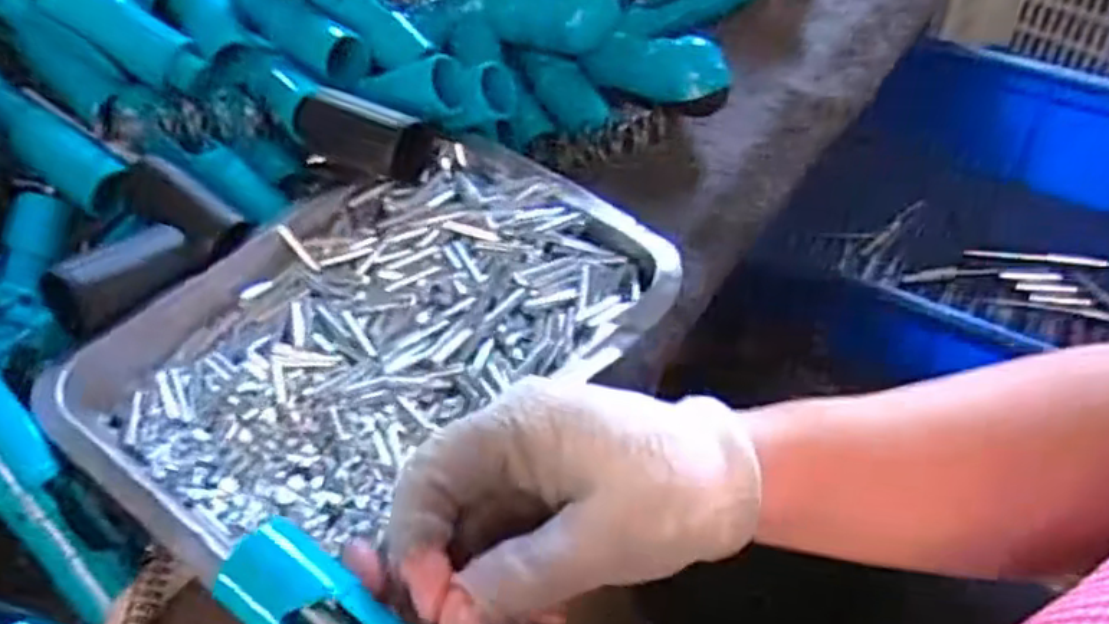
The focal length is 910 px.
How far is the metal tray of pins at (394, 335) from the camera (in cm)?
41.2
